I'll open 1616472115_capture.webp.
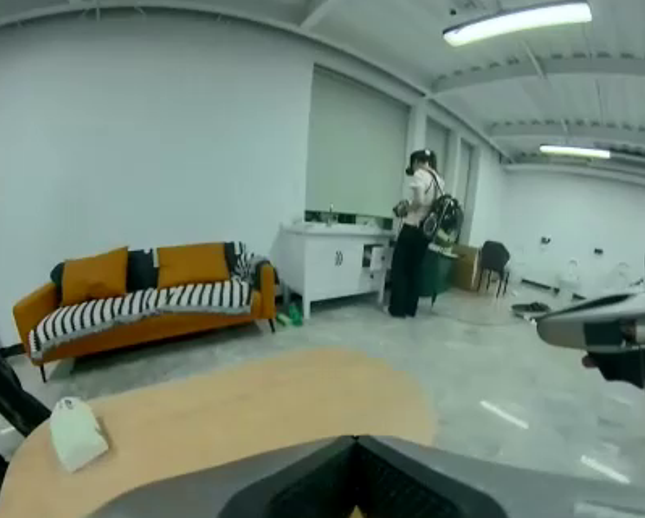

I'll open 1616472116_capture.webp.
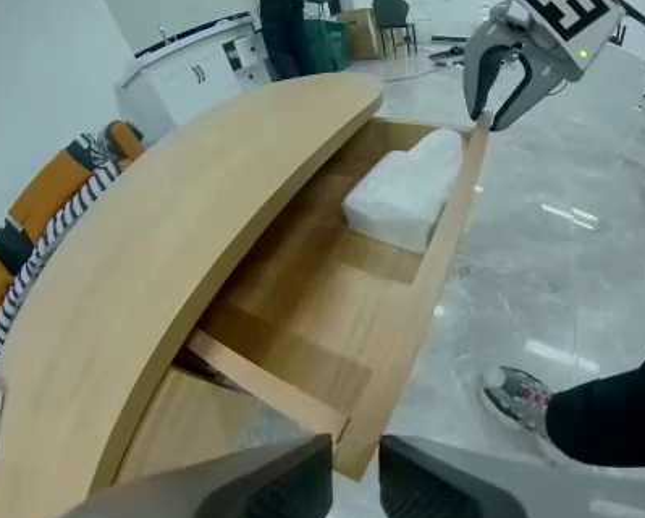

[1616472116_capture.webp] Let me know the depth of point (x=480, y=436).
0.3 m from the camera.

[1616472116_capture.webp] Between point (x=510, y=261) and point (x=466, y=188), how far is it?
Just about 0.6 m.

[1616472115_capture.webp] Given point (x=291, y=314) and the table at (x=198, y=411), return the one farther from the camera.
I'd go with point (x=291, y=314).

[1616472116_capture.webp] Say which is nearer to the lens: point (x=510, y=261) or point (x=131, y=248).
Closer: point (x=131, y=248)

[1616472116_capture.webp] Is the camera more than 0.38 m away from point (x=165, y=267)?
No.

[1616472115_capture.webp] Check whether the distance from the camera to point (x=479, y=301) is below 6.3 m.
Yes.

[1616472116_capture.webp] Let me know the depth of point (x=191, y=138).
It's roughly 0.4 m from the lens.

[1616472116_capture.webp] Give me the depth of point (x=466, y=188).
Looks like 0.2 m.

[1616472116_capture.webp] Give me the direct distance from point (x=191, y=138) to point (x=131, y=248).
Around 0.3 m.

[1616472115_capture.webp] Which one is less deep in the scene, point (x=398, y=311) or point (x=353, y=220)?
Point (x=398, y=311) is the nearer one.

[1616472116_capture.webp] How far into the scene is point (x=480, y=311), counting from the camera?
The camera is 0.5 m from point (x=480, y=311).

